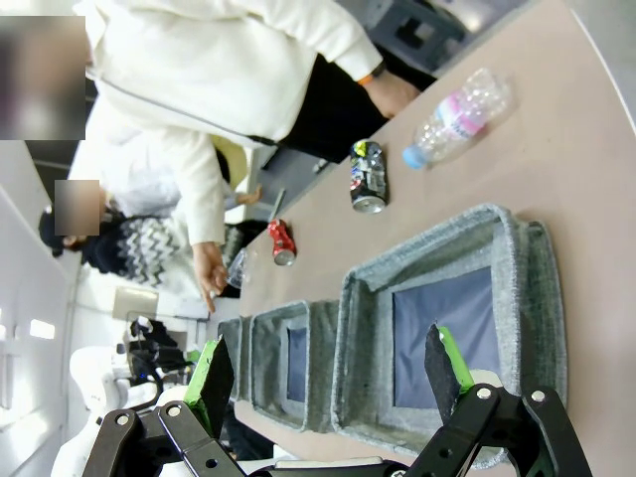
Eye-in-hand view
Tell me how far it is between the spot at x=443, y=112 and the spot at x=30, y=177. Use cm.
That's roughly 370.7 cm.

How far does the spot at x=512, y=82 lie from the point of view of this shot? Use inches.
It's roughly 14.0 in from the lens.

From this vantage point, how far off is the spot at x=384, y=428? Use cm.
Close to 42.9 cm.

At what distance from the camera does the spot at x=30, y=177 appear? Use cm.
265.9 cm from the camera.

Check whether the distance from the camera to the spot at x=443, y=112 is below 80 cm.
Yes

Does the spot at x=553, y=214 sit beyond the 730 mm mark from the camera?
No

